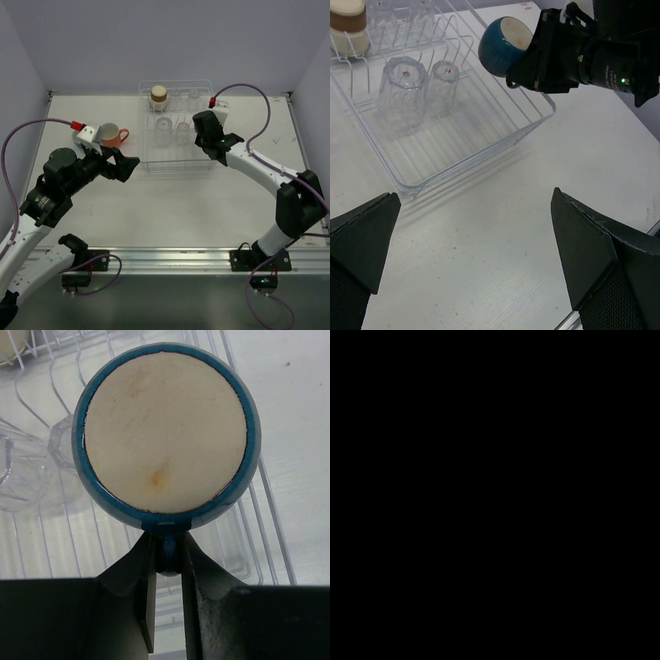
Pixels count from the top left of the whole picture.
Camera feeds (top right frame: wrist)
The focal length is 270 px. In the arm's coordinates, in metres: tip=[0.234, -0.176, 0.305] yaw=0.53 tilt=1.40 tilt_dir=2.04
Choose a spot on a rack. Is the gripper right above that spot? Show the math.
Rack: pixel (469, 165)
Spot straight below the gripper: (420, 284)
Offset right in the picture ≈ 0.064 m
Offset up in the picture ≈ 0.206 m
Picture right, in the arm's axes = (cos(yaw), sin(yaw)) = (cos(0.53), sin(0.53)) = (0.863, 0.506)
Picture up, in the arm's axes = (-sin(yaw), cos(yaw)) = (-0.506, 0.863)
Move = offset right × picture right + offset up × picture up = 0.064 × (0.863, 0.506) + 0.206 × (-0.506, 0.863) = (-0.049, 0.210) m
Goal = tip + move = (0.234, -0.176) + (-0.049, 0.210) = (0.185, 0.034) m
Distance to move = √((-0.049)² + 0.210²) = 0.216 m
Lined up (within 0.02 m)? 0.216 ≥ 0.02, so no
